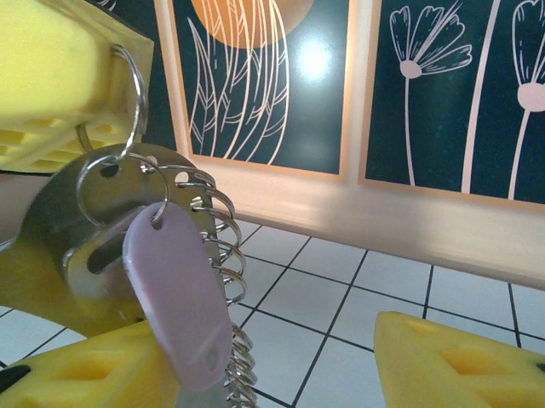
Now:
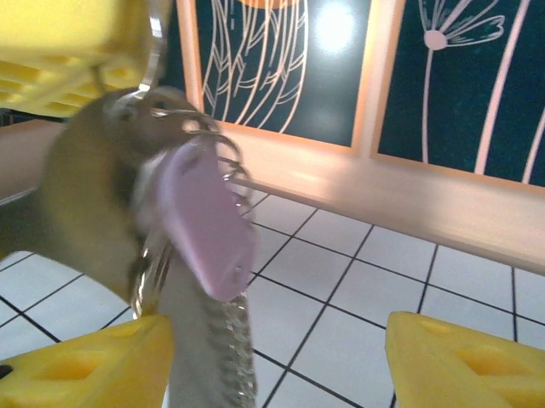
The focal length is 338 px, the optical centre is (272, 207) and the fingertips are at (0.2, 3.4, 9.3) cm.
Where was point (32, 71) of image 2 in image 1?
[18, 135]
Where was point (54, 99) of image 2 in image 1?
[40, 157]
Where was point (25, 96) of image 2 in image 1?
[11, 157]
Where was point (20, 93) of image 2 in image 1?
[6, 155]
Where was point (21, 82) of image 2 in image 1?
[7, 145]
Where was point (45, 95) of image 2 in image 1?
[31, 155]
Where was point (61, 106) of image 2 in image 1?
[49, 163]
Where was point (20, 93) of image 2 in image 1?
[7, 154]
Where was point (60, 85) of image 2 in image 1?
[46, 145]
